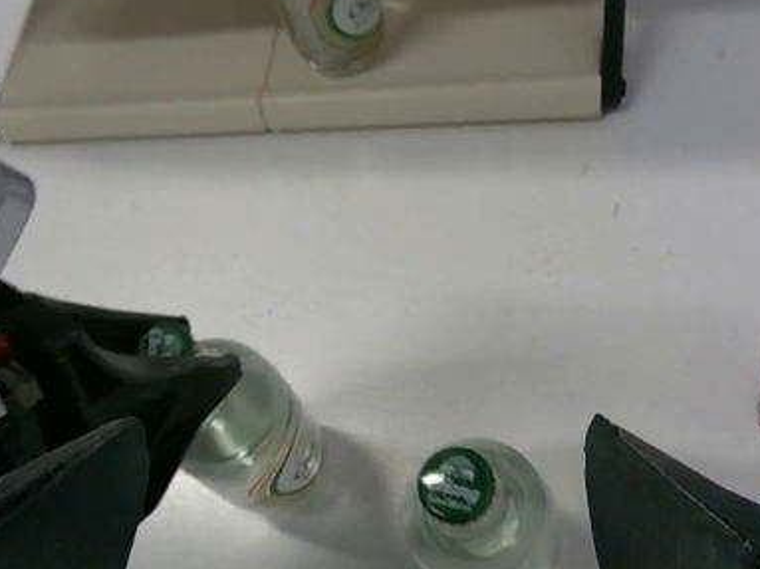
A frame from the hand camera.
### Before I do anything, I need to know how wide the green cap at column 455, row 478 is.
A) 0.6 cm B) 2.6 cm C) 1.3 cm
B) 2.6 cm

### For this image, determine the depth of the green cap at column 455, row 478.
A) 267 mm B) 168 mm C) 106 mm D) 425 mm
A) 267 mm

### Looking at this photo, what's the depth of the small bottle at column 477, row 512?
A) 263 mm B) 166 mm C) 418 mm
A) 263 mm

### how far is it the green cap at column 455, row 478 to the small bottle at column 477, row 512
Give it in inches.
0.5 in

